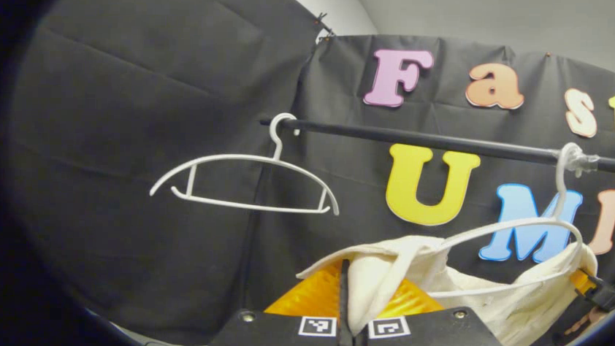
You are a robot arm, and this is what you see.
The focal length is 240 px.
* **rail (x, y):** (470, 147)
